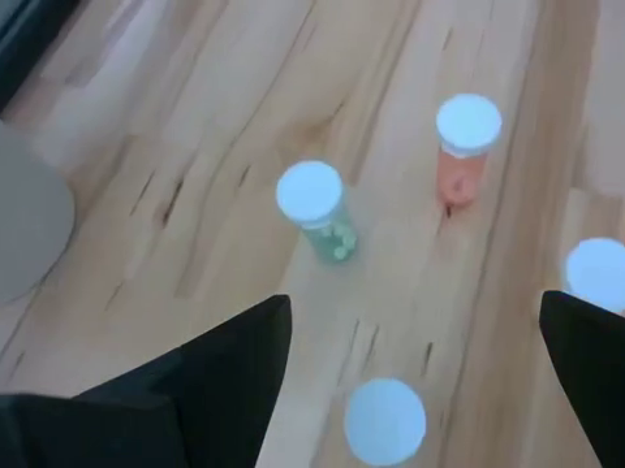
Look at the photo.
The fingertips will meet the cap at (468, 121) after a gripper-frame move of 0.027 meters to the right, 0.042 meters up and 0.080 meters forward.
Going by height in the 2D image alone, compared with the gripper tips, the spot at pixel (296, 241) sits higher.
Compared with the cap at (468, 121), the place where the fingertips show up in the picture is lower.
